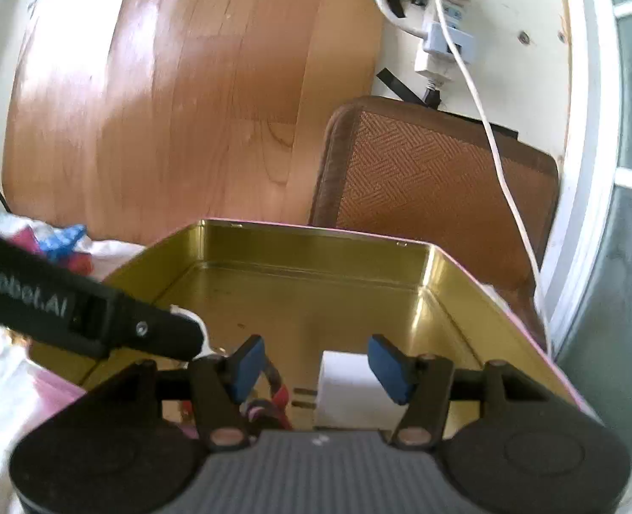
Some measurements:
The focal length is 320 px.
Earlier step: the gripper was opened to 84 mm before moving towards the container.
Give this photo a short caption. Robot gripper reaching into a gold-coloured tin
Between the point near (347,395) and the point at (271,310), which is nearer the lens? the point near (347,395)
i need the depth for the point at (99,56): 34.5 cm
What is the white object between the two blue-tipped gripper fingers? A white plug or power adapter
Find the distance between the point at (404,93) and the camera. 36.5 cm
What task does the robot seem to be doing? It seems to be picking up a white item from, or placing it into, a shiny gold-coloured container.
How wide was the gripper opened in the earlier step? 84 mm
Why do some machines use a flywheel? A flywheel stores rotational energy and helps keep the machine's speed steady.
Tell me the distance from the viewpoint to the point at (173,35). 33.6 cm
